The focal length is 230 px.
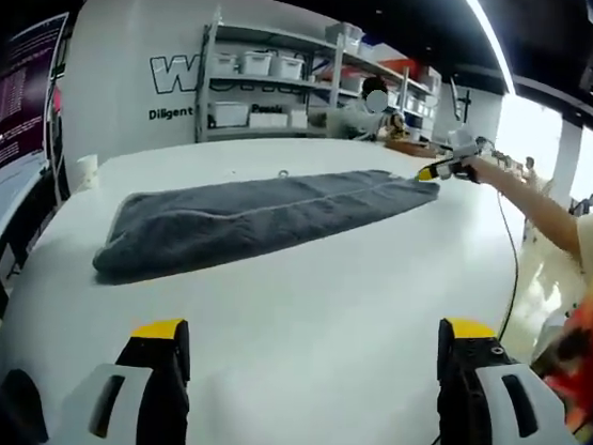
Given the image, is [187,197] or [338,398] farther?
[187,197]

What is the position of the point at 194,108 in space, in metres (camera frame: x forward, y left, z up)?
(2.205, 1.199, 1.310)

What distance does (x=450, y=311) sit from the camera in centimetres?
18.6

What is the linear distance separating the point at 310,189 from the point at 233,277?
276mm

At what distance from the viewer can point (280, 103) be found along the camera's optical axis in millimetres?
2744

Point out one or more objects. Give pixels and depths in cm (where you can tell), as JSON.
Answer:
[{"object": "small white paper cup", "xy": [87, 168]}, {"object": "grey metal shelving rack", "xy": [286, 85]}, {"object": "broad white tabletop", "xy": [318, 288], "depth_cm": 22.1}]

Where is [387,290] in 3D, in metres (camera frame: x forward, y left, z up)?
(0.219, -0.096, -0.072)

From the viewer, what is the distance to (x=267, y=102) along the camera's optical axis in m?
2.653

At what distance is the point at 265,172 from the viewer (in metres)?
0.558

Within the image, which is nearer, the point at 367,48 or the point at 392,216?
the point at 392,216

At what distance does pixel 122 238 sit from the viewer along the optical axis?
0.236 metres

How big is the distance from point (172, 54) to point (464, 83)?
605.0 cm

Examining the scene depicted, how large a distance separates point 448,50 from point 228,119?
14.300 ft

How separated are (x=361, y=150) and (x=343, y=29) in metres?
2.316

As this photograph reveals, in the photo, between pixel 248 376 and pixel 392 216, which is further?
pixel 392 216

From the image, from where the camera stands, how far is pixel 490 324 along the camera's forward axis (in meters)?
0.160

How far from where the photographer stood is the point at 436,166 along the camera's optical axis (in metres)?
0.471

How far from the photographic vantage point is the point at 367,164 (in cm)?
77.3
